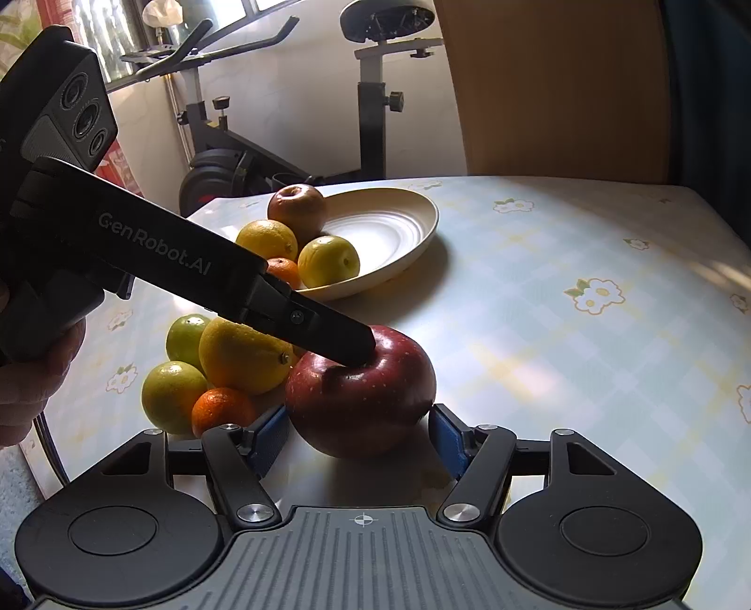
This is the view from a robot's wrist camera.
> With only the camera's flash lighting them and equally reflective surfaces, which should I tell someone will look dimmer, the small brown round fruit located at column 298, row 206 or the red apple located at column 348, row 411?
the small brown round fruit
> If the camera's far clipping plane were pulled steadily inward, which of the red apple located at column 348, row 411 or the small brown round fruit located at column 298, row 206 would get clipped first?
the small brown round fruit
